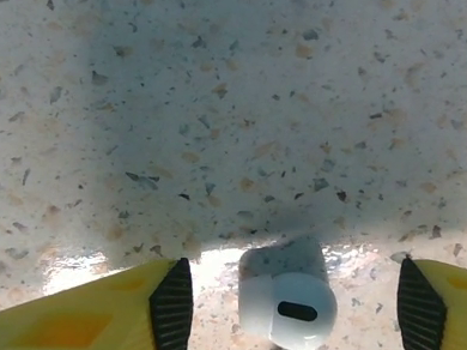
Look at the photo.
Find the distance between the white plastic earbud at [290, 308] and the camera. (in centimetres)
about 9 cm
